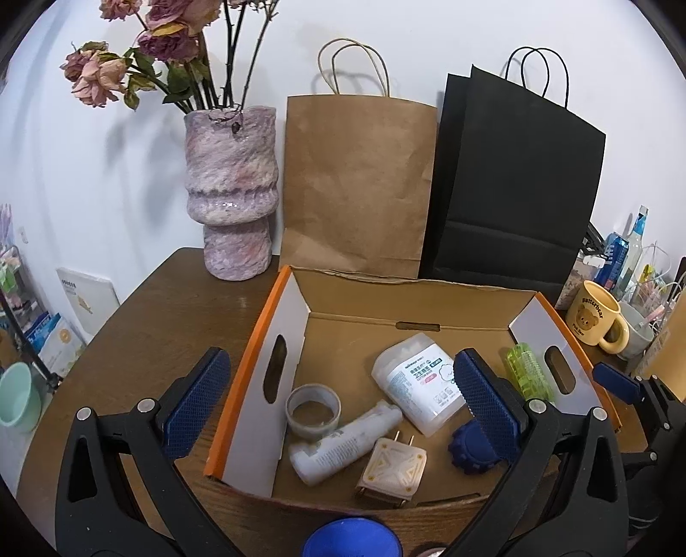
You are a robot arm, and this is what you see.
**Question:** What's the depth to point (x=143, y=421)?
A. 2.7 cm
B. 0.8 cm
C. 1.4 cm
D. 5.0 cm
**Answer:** D

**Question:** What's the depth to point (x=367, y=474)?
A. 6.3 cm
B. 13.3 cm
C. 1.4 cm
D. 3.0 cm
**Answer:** B

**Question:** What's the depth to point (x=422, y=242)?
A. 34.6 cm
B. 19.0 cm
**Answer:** A

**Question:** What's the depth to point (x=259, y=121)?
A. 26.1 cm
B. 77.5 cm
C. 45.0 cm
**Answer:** A

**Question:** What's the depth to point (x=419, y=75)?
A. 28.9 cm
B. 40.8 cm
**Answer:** A

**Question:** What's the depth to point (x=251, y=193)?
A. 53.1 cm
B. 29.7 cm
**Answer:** B

